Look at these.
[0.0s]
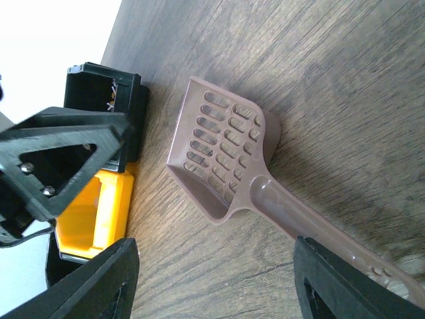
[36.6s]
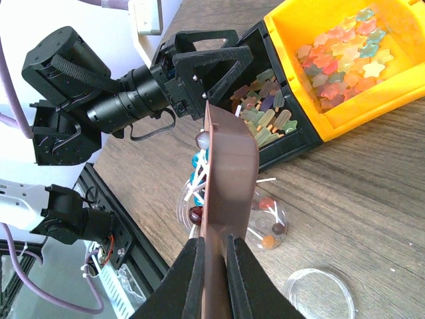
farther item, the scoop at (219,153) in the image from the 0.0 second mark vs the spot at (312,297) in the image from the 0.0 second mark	the scoop at (219,153) in the image from the 0.0 second mark
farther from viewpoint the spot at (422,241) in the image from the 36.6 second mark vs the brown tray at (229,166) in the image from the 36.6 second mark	the spot at (422,241) in the image from the 36.6 second mark
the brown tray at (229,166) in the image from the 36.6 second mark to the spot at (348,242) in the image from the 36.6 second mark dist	21.1 cm
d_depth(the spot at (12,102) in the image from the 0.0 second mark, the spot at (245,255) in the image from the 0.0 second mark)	43.8 cm
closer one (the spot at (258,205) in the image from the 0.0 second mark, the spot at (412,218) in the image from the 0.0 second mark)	the spot at (412,218) in the image from the 0.0 second mark
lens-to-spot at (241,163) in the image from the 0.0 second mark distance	19.5 cm
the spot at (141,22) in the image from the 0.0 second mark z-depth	38.1 cm
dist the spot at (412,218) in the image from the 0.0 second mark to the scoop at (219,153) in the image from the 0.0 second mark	13.5 cm
